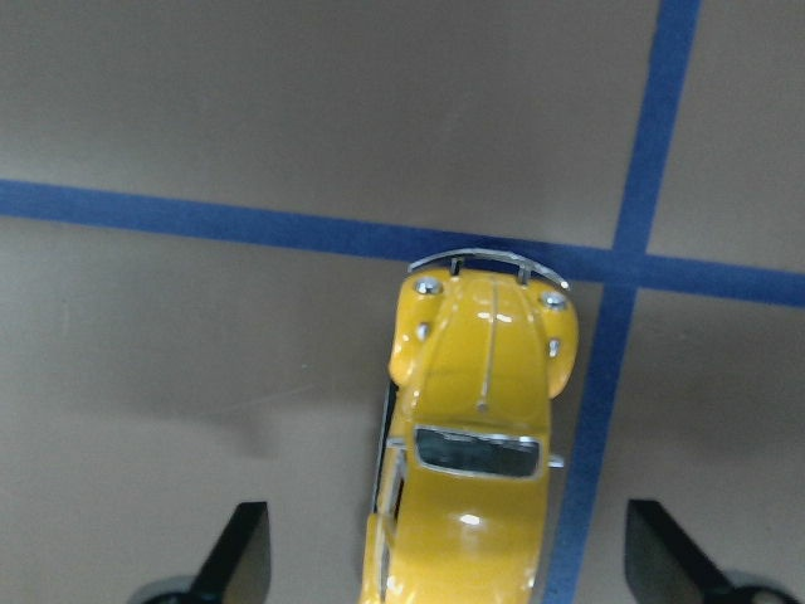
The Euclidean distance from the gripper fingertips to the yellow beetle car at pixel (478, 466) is 2.8cm.
